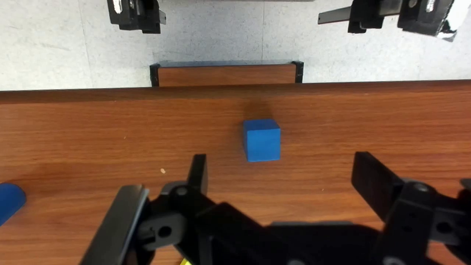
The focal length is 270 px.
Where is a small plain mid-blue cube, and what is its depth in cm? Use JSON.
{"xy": [263, 145], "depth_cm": 22.5}
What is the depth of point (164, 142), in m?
0.25
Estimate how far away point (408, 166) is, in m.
0.28
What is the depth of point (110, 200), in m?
0.27
